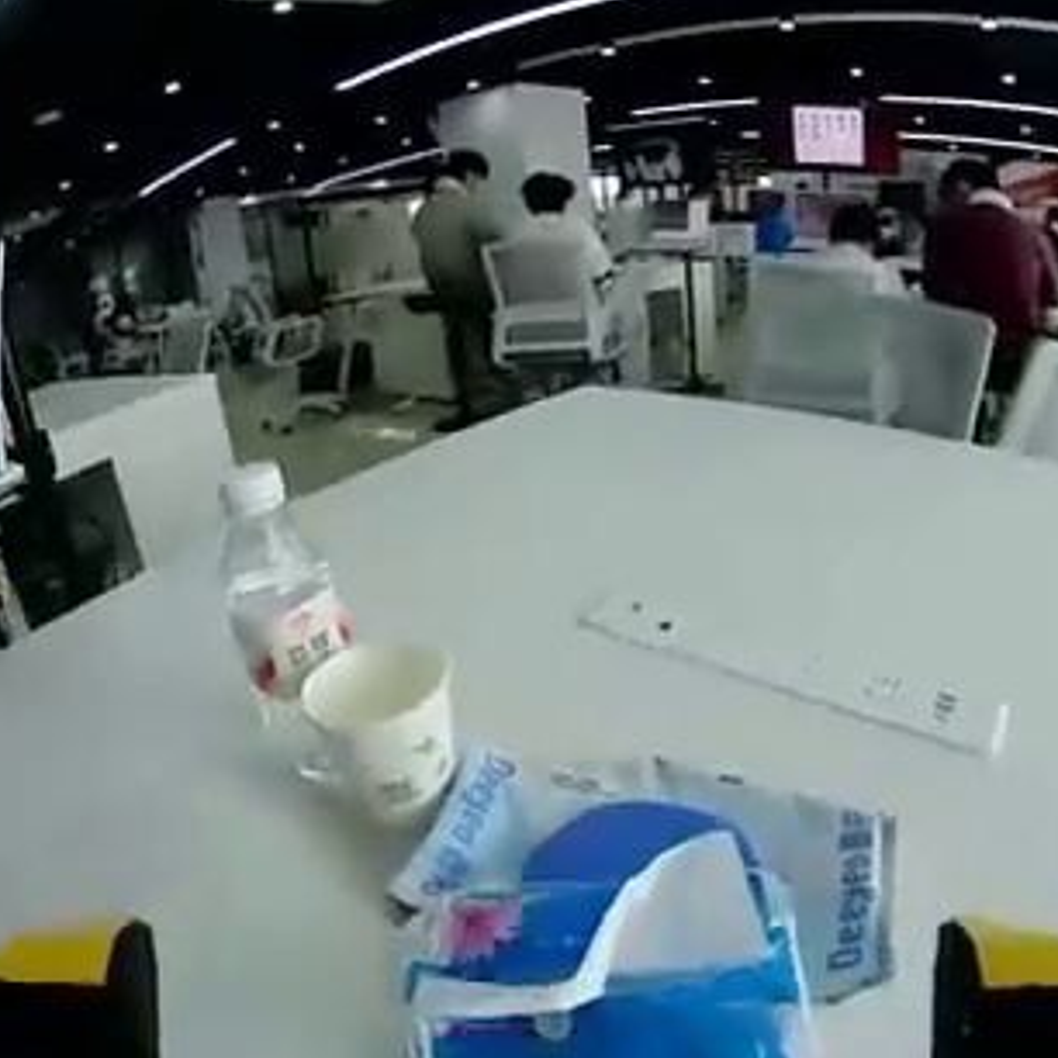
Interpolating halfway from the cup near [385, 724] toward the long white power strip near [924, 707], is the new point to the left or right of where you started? right
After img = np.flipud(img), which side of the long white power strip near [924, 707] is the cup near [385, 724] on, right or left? left
